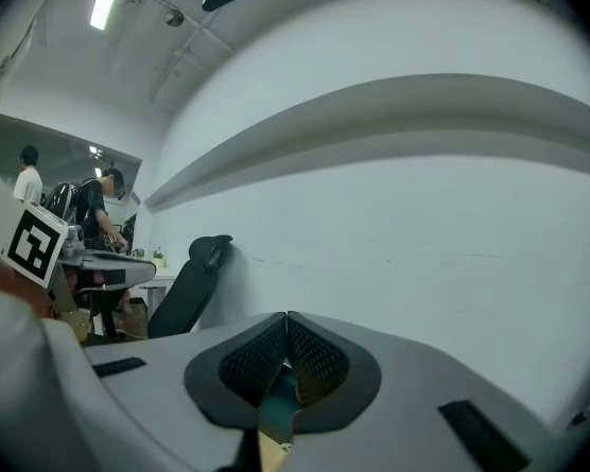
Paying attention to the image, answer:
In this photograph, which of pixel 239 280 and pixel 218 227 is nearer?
pixel 239 280

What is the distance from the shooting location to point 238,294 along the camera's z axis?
0.662m

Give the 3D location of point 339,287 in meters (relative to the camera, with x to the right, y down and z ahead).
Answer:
(0.130, 0.153, 0.454)

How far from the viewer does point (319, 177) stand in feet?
1.760

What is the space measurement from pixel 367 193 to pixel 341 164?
139 millimetres

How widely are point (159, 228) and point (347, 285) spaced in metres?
2.013

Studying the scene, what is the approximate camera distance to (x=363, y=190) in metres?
0.455

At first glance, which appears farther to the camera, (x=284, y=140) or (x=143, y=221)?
(x=143, y=221)

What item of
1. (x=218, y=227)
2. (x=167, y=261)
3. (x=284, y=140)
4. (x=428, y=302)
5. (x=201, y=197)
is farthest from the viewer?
(x=167, y=261)

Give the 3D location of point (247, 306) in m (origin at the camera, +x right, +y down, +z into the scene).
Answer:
(-0.196, 0.296, 0.626)

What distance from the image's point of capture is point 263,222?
2.100 ft

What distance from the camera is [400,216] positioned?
394 mm

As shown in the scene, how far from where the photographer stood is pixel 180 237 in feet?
3.543

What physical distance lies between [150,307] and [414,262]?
2223 mm

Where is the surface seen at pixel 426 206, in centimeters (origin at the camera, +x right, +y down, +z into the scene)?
(35.1, -7.8, 36.0)

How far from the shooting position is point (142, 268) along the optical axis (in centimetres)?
14.9

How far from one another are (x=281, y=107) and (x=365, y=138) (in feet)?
0.981

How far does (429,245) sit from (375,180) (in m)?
0.235

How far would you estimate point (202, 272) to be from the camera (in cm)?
56.6

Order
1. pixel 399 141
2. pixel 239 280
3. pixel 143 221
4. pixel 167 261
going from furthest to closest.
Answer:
pixel 143 221
pixel 167 261
pixel 239 280
pixel 399 141

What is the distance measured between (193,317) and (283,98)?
775 millimetres

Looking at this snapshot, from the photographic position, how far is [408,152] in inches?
15.51
